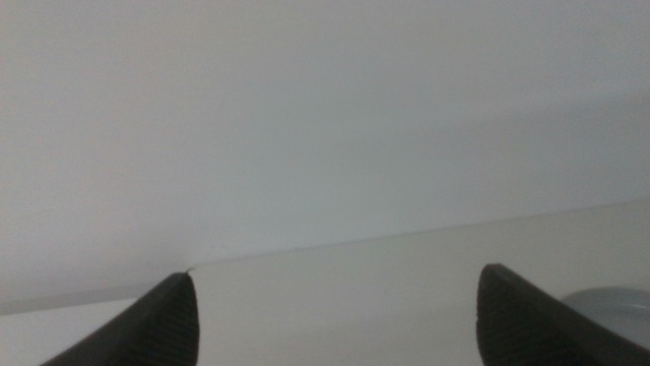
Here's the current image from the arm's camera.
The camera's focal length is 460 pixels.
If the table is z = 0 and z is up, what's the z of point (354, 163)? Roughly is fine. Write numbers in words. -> Thirteen centimetres.
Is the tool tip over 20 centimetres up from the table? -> Yes.
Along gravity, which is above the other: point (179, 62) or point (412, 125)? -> Point (179, 62).
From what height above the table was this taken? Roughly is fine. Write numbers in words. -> Forty-one centimetres.
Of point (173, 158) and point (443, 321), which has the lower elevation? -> Point (443, 321).
